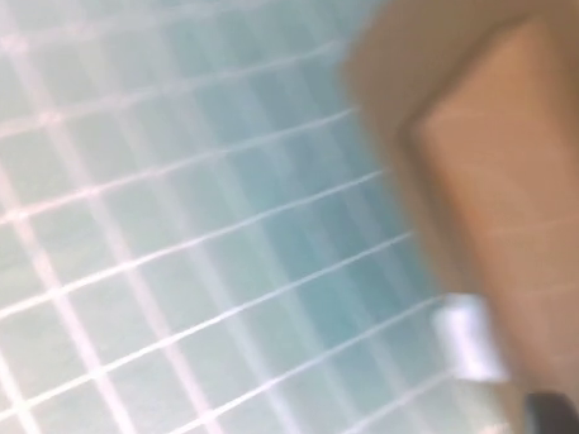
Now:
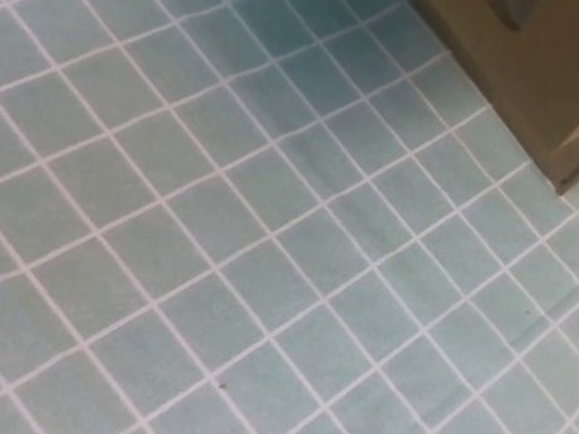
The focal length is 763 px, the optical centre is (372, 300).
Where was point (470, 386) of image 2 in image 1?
out of view
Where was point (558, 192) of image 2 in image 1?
out of view
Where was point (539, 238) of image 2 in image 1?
out of view
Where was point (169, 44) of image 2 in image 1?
[213, 340]
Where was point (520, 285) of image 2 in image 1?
out of view
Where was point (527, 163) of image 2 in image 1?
out of view
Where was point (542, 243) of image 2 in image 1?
out of view
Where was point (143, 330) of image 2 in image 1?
out of view
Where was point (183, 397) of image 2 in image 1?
out of view
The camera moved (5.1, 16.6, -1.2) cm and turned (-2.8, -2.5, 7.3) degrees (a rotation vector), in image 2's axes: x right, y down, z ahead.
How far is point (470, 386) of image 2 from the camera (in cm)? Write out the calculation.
Same point in image 1: out of view, so can't triangulate
Depth by eye ≈ 44.2 cm
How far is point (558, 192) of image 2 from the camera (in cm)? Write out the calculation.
Same point in image 1: out of view, so can't triangulate
Depth by eye ≈ 52.6 cm
